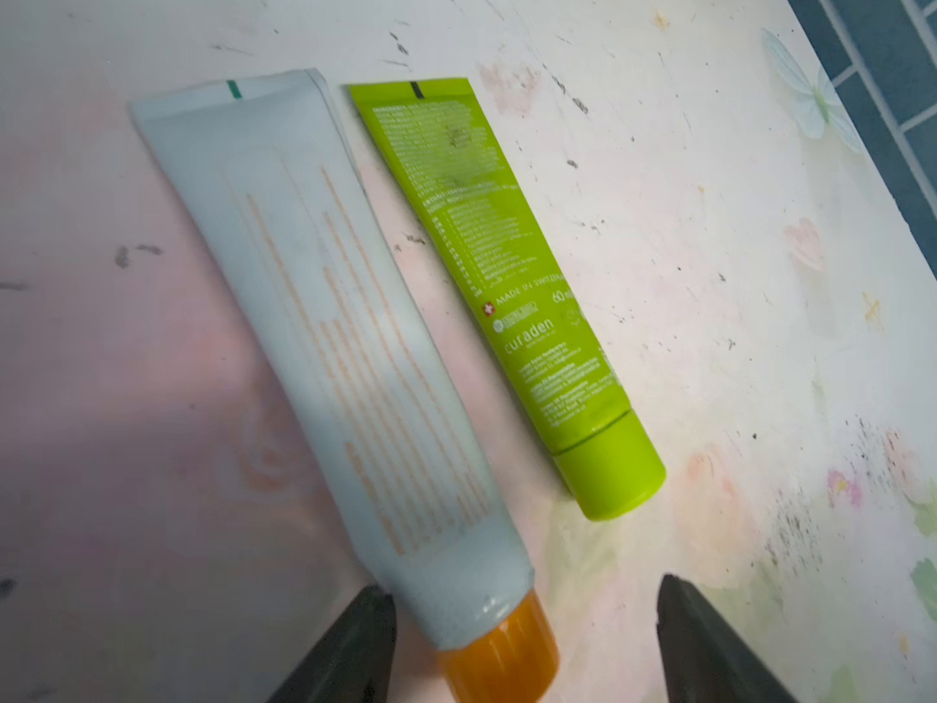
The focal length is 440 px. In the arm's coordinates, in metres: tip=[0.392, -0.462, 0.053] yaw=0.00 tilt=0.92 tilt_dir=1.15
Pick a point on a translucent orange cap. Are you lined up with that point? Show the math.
Translucent orange cap: at (500, 651)
Where the gripper would land if it went straight down: (505, 570)
Error right in the picture ≈ -0.002 m
Error up in the picture ≈ -0.015 m
Picture right, in the arm's axes = (cos(yaw), sin(yaw)) = (cos(0.00), sin(0.00)) = (1.000, 0.000)
Picture up, in the arm's axes = (-sin(yaw), cos(yaw)) = (0.000, 1.000)
Move = error right × picture right + error up × picture up = -0.002 × (1.000, 0.000) + (-0.015) × (0.000, 1.000) = (-0.002, -0.015) m
Target = tip + move = (0.392, -0.462) + (-0.002, -0.015) = (0.390, -0.477) m
Length of the move = √((-0.002)² + (-0.015)²) = 0.015 m
Lined up (within 0.02 m)? 0.015 < 0.02, so yes
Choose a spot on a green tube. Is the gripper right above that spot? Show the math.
Green tube: at (504, 301)
Where the gripper would land if it went straight down: (505, 570)
Error right in the picture ≈ 0.002 m
Error up in the picture ≈ 0.069 m
Picture right, in the arm's axes = (cos(yaw), sin(yaw)) = (cos(0.00), sin(0.00)) = (1.000, 0.000)
Picture up, in the arm's axes = (-sin(yaw), cos(yaw)) = (0.000, 1.000)
Move = error right × picture right + error up × picture up = 0.002 × (1.000, 0.000) + 0.069 × (0.000, 1.000) = (0.002, 0.069) m
Target = tip + move = (0.392, -0.462) + (0.002, 0.069) = (0.394, -0.393) m
Length of the move = √(0.002² + 0.069²) = 0.069 m
Lined up (within 0.02 m)? 0.069 ≥ 0.02, so no
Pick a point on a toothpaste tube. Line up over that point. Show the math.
Toothpaste tube: at (347, 342)
Where the gripper would land if it went straight down: (505, 570)
Error right in the picture ≈ -0.041 m
Error up in the picture ≈ 0.051 m
Picture right, in the arm's axes = (cos(yaw), sin(yaw)) = (cos(0.00), sin(0.00)) = (1.000, 0.000)
Picture up, in the arm's axes = (-sin(yaw), cos(yaw)) = (0.000, 1.000)
Move = error right × picture right + error up × picture up = -0.041 × (1.000, 0.000) + 0.051 × (0.000, 1.000) = (-0.041, 0.051) m
Target = tip + move = (0.392, -0.462) + (-0.041, 0.051) = (0.351, -0.411) m
Length of the move = √((-0.041)² + 0.051²) = 0.065 m
Lined up already (within 0.02 m)? 0.065 ≥ 0.02, so no
